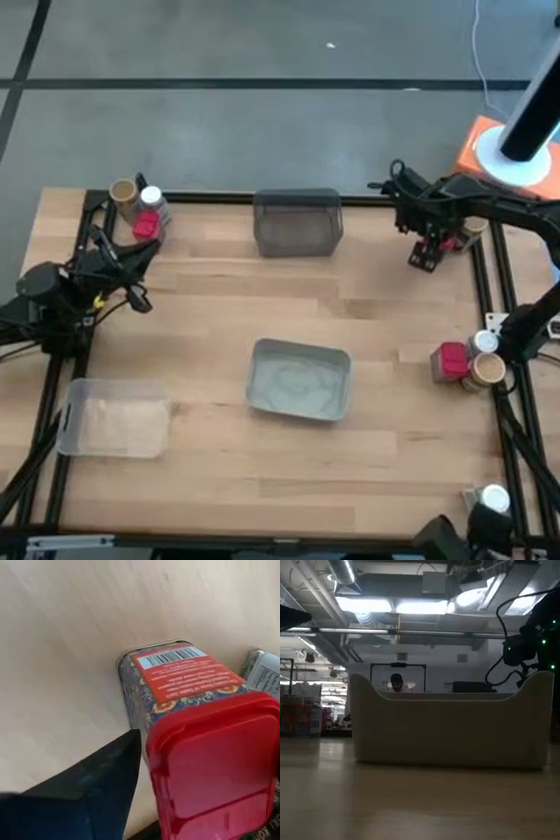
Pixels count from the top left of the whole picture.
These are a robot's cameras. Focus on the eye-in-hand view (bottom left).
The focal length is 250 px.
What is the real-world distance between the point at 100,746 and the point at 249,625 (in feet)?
0.40

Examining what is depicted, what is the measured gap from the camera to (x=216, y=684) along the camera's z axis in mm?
90

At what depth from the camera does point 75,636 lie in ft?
0.44

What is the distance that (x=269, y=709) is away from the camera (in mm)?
75

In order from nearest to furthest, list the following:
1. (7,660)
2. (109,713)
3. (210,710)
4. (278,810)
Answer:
(210,710)
(278,810)
(7,660)
(109,713)

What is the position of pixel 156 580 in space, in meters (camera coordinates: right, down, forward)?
(0.009, -0.062, 0.130)

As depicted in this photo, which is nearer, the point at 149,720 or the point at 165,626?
the point at 149,720

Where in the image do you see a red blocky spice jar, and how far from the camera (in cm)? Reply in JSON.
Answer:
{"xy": [194, 693], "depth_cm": 8.7}

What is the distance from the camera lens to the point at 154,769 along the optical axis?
0.08 meters

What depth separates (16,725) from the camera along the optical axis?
0.15m

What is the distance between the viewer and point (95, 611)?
13.1 centimetres

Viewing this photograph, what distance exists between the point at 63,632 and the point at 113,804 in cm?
9.1

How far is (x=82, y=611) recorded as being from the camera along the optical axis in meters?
0.13

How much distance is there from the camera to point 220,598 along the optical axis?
0.14 metres

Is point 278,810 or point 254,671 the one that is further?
point 254,671

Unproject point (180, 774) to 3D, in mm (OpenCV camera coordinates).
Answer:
(13, 23, 77)

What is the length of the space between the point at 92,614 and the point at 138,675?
0.04 meters

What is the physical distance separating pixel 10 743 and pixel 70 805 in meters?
0.11
